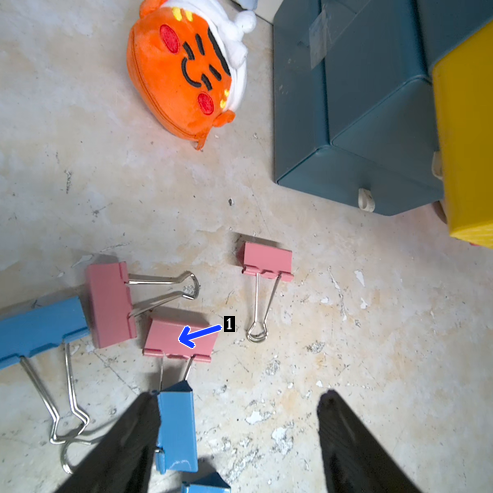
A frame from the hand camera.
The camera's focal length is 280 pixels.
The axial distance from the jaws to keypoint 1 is 8.9cm.
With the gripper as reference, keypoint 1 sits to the left.
